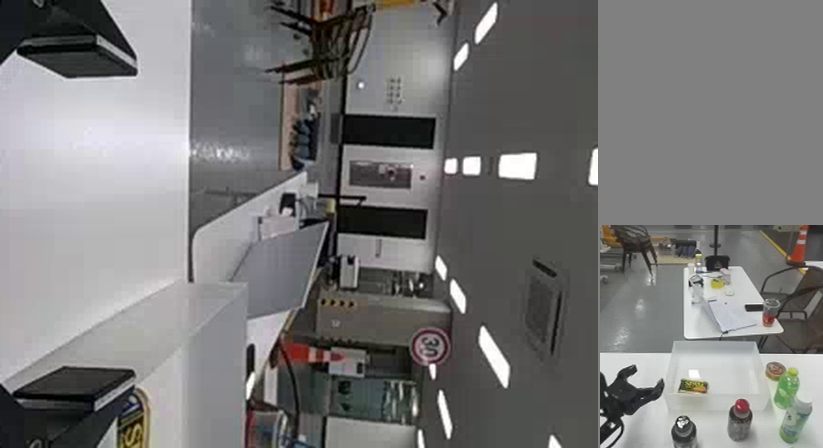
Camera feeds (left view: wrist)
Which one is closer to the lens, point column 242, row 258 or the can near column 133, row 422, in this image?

the can near column 133, row 422

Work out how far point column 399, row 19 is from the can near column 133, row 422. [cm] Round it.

966 centimetres

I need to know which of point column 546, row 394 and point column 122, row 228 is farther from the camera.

point column 546, row 394

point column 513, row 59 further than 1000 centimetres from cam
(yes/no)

no

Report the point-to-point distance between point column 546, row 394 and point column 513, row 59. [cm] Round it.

413 centimetres

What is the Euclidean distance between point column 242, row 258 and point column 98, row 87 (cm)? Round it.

79 centimetres

